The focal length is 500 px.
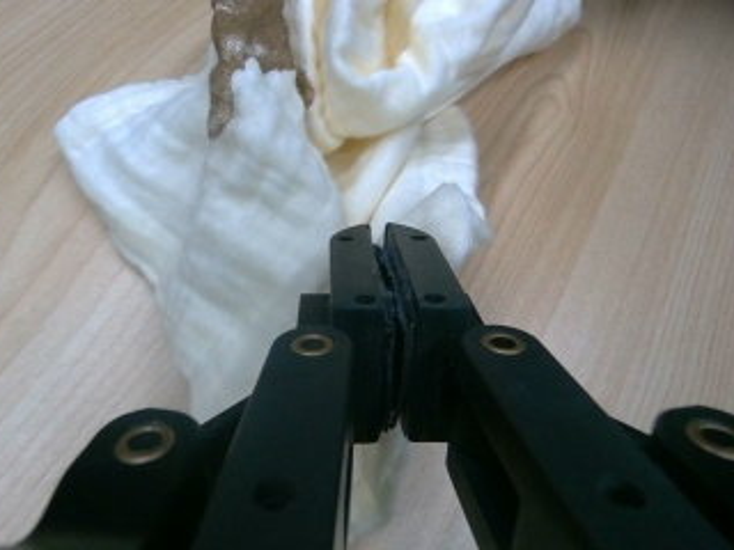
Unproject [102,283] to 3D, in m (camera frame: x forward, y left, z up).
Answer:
(0.145, 0.079, -0.002)

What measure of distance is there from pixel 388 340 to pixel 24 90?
17.2cm

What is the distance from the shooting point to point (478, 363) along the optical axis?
71mm

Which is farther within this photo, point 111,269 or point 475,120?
point 475,120

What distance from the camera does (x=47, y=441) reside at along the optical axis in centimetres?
12.4

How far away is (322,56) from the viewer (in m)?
0.151

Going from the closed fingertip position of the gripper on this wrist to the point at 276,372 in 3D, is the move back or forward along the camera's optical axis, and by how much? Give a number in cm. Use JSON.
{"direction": "back", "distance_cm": 4.3}

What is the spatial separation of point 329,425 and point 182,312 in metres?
0.086

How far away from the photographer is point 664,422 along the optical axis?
62 millimetres

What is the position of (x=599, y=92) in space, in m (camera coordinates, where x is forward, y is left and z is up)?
(0.213, -0.097, 0.077)

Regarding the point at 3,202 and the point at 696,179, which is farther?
the point at 696,179

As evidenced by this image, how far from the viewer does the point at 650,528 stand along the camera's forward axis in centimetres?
4.7

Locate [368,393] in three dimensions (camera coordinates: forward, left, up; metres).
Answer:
(0.082, 0.000, -0.019)

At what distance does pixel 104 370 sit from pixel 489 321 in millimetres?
114

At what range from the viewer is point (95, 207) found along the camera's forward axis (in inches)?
5.95

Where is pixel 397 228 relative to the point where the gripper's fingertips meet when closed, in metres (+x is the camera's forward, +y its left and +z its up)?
(0.003, -0.003, 0.013)

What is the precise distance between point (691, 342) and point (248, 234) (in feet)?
0.476

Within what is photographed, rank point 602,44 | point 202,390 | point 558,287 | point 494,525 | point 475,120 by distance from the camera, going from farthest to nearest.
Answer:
point 602,44, point 475,120, point 558,287, point 202,390, point 494,525

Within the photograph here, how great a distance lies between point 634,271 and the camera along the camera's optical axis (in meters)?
0.175

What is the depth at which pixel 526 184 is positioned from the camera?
18.5 cm

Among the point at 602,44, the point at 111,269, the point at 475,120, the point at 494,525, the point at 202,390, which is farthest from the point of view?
the point at 602,44

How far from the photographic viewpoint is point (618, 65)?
0.731 feet

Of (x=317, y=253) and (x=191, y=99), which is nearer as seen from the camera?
(x=317, y=253)

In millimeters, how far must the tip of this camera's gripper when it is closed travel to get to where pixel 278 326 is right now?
31

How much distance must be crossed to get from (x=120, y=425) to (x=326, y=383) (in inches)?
1.05

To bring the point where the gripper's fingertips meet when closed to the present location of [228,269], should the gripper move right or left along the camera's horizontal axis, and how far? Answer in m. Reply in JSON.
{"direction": "left", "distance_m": 0.041}
